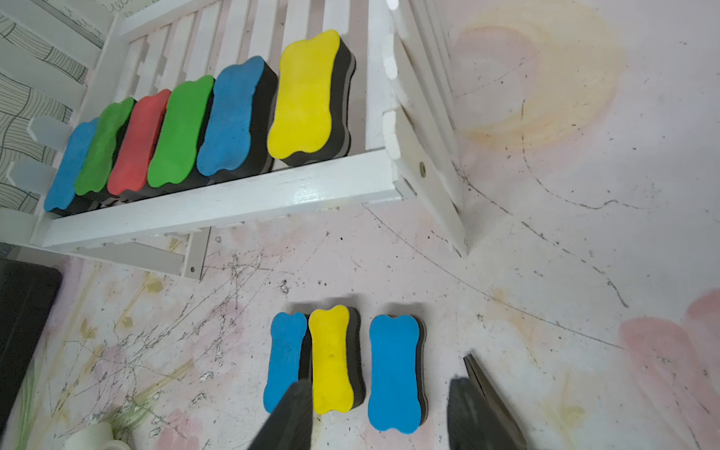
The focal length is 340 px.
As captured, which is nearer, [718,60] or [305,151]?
[305,151]

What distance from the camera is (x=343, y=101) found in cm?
17.8

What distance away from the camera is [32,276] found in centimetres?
46.7

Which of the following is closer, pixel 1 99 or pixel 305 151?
pixel 305 151

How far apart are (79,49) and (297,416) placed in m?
0.358

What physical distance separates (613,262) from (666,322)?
42 mm

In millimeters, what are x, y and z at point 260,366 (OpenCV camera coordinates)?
(-88, 117, 318)

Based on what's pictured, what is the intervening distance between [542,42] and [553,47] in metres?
0.011

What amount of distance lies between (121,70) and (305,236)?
22.0 centimetres

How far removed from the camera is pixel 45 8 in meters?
0.275

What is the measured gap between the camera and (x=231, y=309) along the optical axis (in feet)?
1.150

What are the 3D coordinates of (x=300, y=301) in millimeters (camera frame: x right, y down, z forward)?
(-54, 64, 320)

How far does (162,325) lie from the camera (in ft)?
1.269

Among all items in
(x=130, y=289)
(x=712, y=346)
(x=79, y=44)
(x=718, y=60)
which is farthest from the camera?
(x=130, y=289)

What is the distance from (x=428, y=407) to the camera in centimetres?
24.8

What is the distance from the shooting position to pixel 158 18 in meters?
0.301

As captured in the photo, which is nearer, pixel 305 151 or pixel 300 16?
pixel 305 151

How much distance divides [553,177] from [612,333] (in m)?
0.107

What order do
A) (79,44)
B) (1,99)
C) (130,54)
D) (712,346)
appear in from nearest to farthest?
(712,346)
(79,44)
(130,54)
(1,99)

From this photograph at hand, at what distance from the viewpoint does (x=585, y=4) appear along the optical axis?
0.278m

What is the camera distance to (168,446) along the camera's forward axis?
1.107ft

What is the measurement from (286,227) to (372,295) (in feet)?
0.382

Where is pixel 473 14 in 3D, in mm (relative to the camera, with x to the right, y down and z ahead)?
(114, -197, 326)
